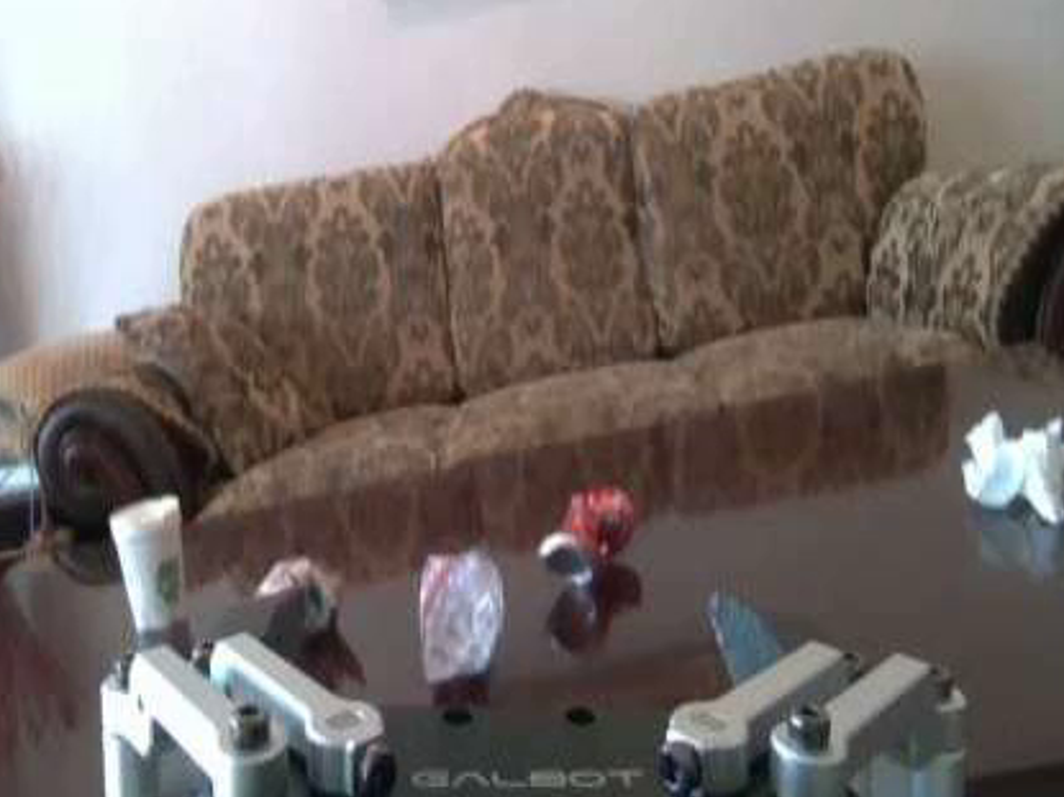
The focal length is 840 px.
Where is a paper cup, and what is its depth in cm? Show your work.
Location: (144, 529)
Opposite edges: (121, 568), (182, 565)
Size in pixels = √((182 - 121)² + (568 - 565)²) = 61 px
True size ≈ 6.1 cm
Distance from the camera = focal length · true size / size in pixels = 840 · 6.1 / 61 = 84.0 cm
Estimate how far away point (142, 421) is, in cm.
179.7
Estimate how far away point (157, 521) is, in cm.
85.0
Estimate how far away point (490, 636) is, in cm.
64.0
